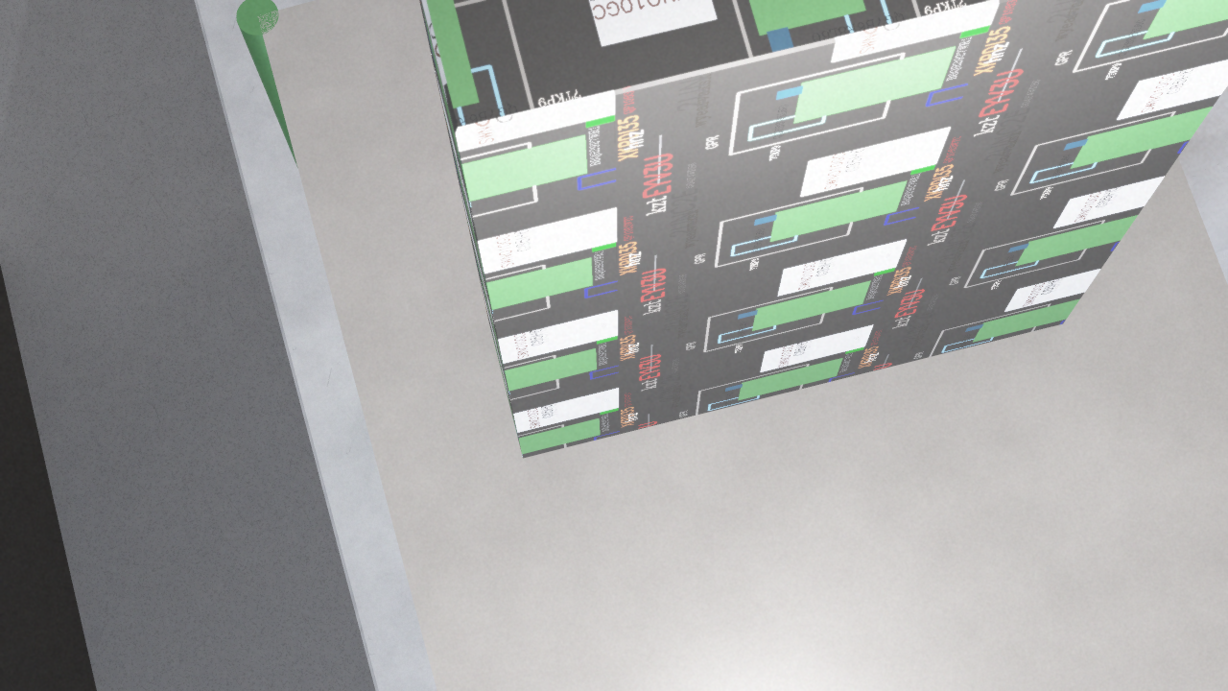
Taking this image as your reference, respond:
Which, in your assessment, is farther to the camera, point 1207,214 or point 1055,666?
point 1207,214

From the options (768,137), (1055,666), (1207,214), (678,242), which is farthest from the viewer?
(1207,214)

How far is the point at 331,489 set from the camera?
1.323 meters

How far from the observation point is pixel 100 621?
2.073 metres

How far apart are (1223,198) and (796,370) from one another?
60.3cm

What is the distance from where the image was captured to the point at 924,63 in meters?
0.482

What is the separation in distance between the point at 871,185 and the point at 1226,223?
806mm

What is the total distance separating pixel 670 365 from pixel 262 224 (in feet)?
2.436

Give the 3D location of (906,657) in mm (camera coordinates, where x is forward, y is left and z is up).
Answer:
(726, -100, -107)

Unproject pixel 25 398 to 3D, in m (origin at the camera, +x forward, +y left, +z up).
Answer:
(2.110, 0.585, -0.053)

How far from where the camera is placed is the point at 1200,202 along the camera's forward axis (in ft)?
4.057

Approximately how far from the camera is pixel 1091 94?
53.1 cm

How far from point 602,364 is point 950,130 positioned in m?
0.164

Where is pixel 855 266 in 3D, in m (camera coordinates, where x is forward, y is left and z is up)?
(0.623, -0.071, 0.023)

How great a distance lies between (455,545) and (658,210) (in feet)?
0.787

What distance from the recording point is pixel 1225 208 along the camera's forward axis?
1266 millimetres

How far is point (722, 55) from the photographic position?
455 millimetres

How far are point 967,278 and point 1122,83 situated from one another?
0.147m

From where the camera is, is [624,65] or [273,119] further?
[273,119]

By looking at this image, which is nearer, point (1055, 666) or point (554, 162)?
point (554, 162)

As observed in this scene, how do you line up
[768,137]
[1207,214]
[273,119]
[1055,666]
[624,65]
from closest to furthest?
[624,65]
[768,137]
[1055,666]
[1207,214]
[273,119]

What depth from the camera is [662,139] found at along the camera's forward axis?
486mm

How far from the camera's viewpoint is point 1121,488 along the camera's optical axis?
2.435 ft
